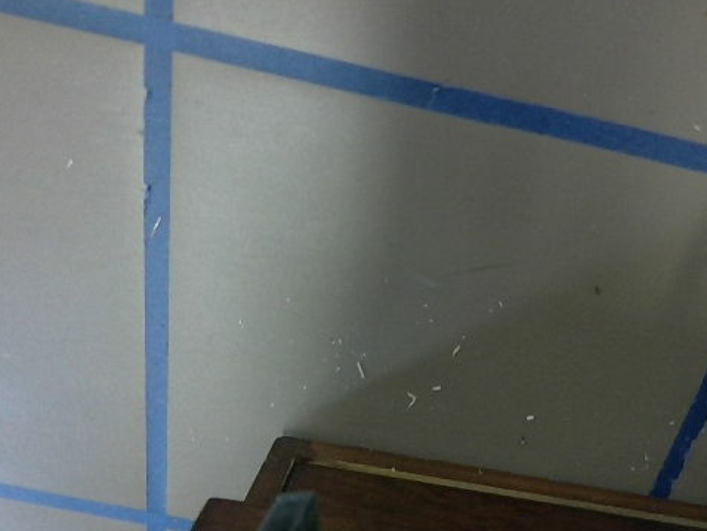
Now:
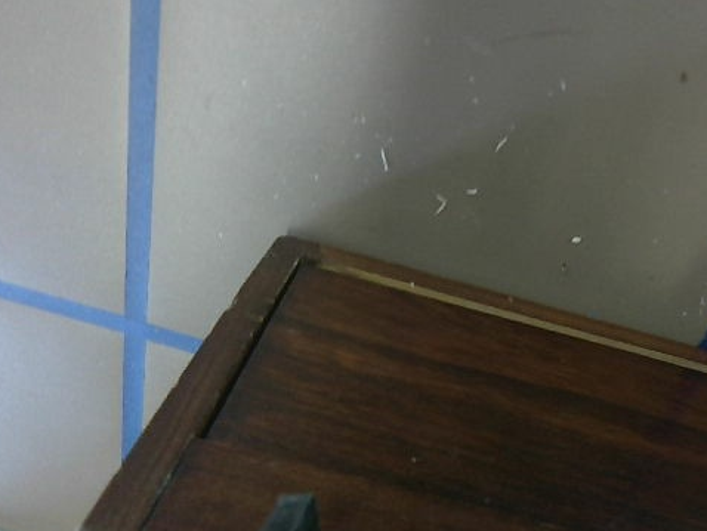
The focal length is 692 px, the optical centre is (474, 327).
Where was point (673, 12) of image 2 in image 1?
[580, 245]
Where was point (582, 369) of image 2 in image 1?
out of view
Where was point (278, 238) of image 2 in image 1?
[277, 439]
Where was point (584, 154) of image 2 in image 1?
[526, 353]
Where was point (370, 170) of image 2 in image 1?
[349, 378]
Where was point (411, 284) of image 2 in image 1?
[393, 470]
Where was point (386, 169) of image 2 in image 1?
[363, 376]
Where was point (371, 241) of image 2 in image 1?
[356, 434]
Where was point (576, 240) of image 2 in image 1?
[530, 418]
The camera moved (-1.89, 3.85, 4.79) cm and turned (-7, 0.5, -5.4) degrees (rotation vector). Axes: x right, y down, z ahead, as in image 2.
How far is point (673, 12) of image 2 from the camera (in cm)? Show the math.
Same point in image 1: (580, 245)
Lens distortion: small
With the camera's turn undone = (580, 245) rotated by (7, -0.5, 5.4) degrees = (587, 168)
Disparity in y = 168 - 12 = 156 px
Pixels from centre = 168 - 327 = -159 px
Depth = (focal length · move down - pixels from centre · move ahead) / disparity = (692 · 3.85 - (-159) · 4.79) / 156 = (2664.2 - (-761.61)) / 156 = 3425.81 / 156 = 22.0 cm
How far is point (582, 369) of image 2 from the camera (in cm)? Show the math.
Same point in image 1: out of view, so can't triangulate
Depth ≈ 25.9 cm
